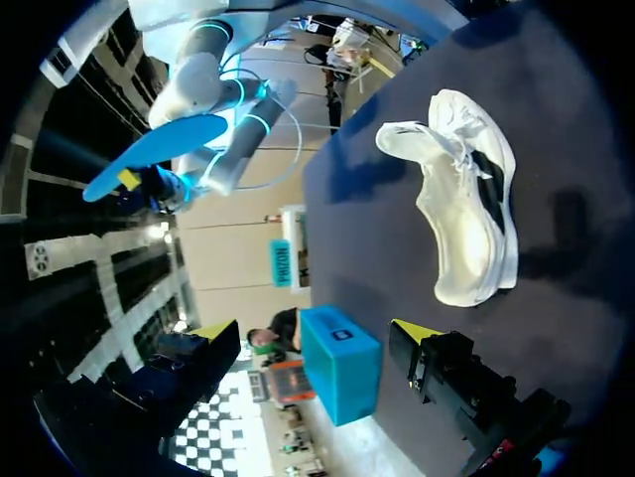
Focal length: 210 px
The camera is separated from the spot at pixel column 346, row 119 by 2.0 m.
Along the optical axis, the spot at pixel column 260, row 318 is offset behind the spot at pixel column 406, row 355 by 2.5 m.
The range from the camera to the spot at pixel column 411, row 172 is 0.4 m.
